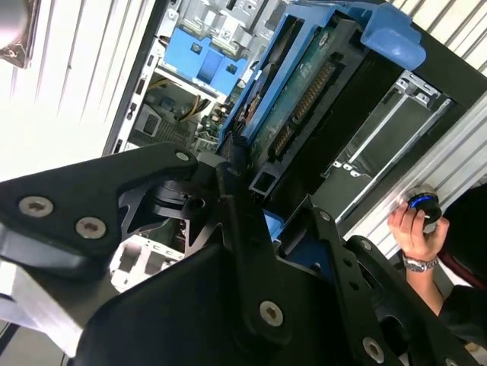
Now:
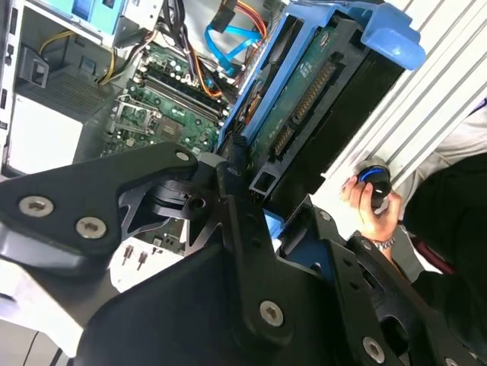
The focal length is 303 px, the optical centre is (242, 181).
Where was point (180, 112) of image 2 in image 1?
hidden
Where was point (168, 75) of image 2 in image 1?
hidden
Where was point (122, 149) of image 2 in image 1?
hidden
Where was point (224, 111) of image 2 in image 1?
hidden
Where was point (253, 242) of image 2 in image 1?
on the gripper
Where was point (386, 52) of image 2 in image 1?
moved
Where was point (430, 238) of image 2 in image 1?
[460, 252]
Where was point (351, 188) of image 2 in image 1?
[403, 214]
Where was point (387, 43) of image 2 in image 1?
moved
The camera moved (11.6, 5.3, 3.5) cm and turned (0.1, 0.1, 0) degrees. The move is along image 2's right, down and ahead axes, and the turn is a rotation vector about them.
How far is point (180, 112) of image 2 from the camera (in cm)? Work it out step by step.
Same point in image 1: hidden, so can't triangulate
Depth ≈ 50.8 cm
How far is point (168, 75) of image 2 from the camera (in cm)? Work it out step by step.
Same point in image 1: hidden, so can't triangulate
Depth ≈ 47.2 cm
